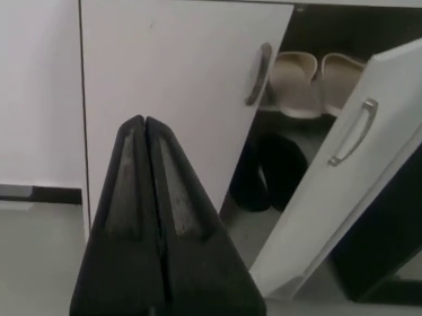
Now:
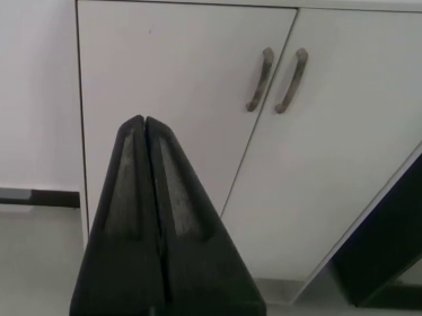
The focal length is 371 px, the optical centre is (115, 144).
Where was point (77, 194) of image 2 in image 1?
[79, 191]
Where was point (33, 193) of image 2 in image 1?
[34, 190]
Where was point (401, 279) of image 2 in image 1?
[398, 274]
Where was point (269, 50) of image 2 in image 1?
[267, 45]
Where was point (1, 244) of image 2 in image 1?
[3, 241]
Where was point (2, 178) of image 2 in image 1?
[4, 176]
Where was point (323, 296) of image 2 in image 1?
[321, 291]
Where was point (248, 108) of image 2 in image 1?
[247, 103]
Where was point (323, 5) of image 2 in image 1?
[319, 1]
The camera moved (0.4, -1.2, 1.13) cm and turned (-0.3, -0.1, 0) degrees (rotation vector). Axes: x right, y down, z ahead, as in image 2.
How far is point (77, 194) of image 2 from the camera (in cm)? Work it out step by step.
Match in image 1: (79, 191)
Lens distortion: small
Without the rotation = (79, 191) rotated by (0.3, 0.1, 0) degrees = (80, 189)
Shift in y = 189 - 194 = -5 px, too small to triangulate
Depth ≈ 101.6 cm
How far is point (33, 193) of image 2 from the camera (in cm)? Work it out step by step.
Match in image 1: (34, 190)
Lens distortion: small
Without the rotation = (34, 190) rotated by (0.3, 0.1, 0) degrees = (35, 188)
Shift in y = 188 - 193 = -5 px, too small to triangulate
Depth ≈ 102.3 cm
